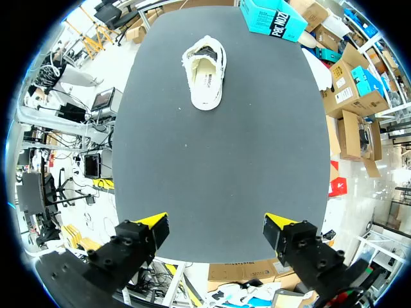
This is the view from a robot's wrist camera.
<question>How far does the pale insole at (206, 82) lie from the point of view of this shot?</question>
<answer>The pale insole at (206, 82) sits about 30.9 cm away.</answer>
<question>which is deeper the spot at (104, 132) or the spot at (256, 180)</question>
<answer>My answer is the spot at (104, 132).</answer>
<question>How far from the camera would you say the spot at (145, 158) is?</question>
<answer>Roughly 33.3 cm from the viewpoint.</answer>
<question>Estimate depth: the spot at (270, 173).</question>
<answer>Estimated at 32.5 cm.</answer>
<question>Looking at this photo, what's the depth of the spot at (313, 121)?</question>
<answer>About 32.5 cm.</answer>
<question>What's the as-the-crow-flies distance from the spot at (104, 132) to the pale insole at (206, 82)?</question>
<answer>The distance is about 116.4 cm.</answer>
